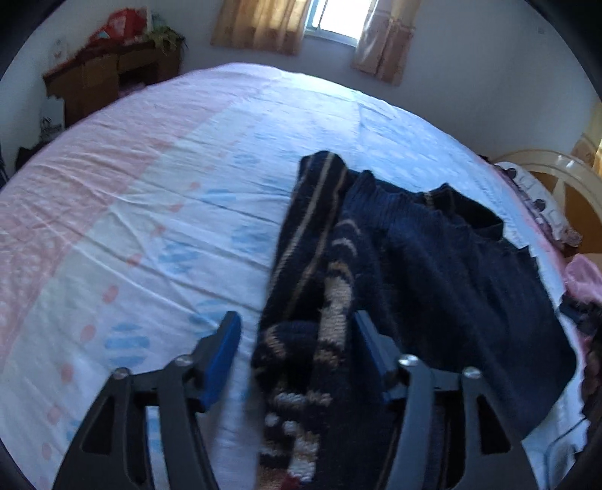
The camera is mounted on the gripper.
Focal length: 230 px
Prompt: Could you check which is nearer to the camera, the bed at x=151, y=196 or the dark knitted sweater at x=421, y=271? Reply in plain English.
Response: The dark knitted sweater, it seems.

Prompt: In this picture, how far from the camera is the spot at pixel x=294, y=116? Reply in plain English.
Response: 35.8 cm or so.

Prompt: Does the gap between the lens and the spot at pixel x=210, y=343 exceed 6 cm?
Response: Yes.

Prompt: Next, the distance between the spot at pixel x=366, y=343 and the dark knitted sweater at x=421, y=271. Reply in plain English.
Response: Around 7.3 cm, point to point.

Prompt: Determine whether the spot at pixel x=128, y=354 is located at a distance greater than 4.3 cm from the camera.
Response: Yes.

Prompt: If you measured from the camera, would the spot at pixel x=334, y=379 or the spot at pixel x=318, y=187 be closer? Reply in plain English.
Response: The spot at pixel x=334, y=379, it seems.

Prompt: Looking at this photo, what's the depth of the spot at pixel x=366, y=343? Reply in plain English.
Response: 8.8 cm.

